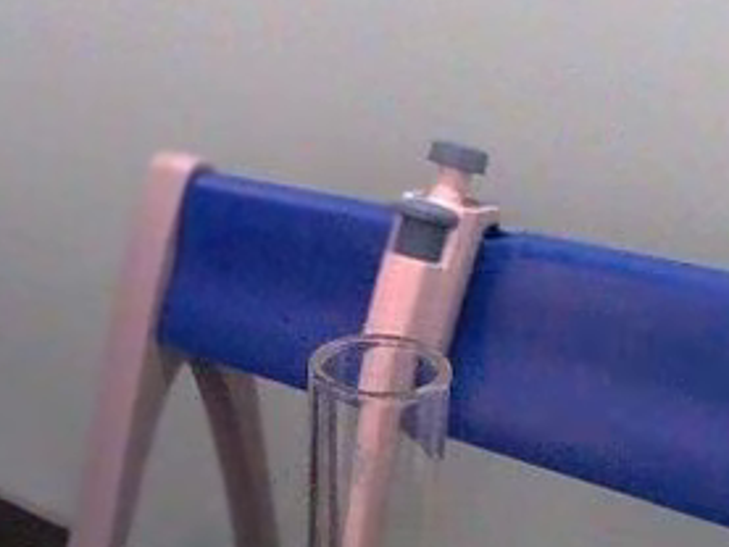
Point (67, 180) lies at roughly 595 mm from the camera.
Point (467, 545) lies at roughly 488 mm from the camera.
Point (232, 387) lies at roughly 444 mm from the camera.
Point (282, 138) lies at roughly 504 mm from the camera.
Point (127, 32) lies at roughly 547 mm from the camera.
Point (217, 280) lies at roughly 385 mm from the camera.
